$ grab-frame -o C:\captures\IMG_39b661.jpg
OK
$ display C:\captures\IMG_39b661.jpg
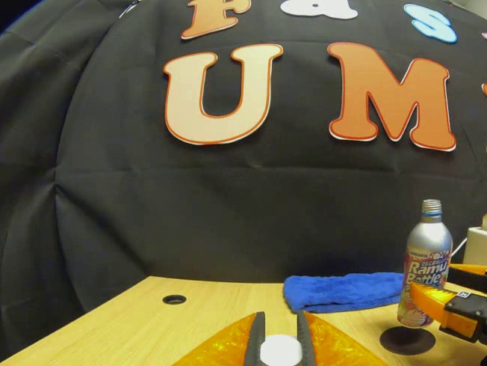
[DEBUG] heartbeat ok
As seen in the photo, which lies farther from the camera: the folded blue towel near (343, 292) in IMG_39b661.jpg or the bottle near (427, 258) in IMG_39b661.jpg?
folded blue towel
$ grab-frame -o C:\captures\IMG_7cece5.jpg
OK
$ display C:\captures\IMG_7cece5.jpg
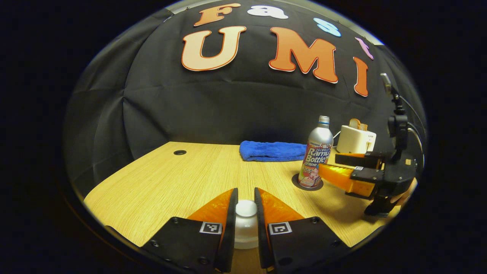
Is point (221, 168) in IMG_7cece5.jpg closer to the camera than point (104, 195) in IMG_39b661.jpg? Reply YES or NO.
YES
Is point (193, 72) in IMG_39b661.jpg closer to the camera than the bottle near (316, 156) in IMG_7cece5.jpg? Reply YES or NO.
NO
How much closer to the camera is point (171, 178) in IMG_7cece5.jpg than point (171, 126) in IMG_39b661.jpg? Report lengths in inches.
11.8
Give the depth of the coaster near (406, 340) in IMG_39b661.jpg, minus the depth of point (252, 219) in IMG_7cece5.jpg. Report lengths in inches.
5.5
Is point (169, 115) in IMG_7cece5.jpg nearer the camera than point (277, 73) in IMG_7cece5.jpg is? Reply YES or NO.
NO
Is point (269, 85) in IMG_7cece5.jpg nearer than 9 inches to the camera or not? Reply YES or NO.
NO
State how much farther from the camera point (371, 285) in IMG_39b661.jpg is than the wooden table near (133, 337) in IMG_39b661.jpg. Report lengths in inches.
5.4
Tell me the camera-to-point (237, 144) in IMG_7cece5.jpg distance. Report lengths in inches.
23.7
